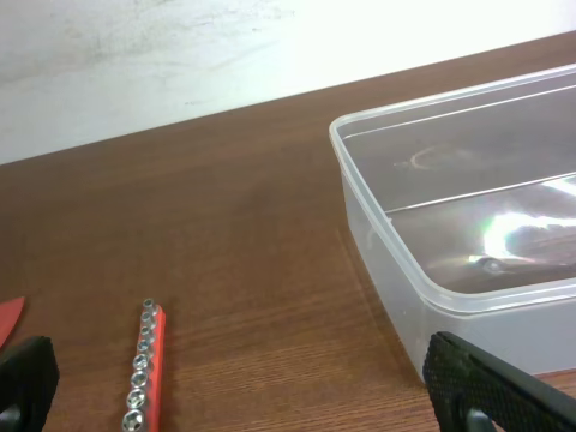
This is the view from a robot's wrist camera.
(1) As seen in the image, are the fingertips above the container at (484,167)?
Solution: No
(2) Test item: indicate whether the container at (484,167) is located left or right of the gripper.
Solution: Right
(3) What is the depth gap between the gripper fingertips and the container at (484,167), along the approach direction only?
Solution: Approximately 24.0 cm
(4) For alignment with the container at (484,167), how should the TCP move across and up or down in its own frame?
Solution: Right 20.2 cm; down 3.3 cm
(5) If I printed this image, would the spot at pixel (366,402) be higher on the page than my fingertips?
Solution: No
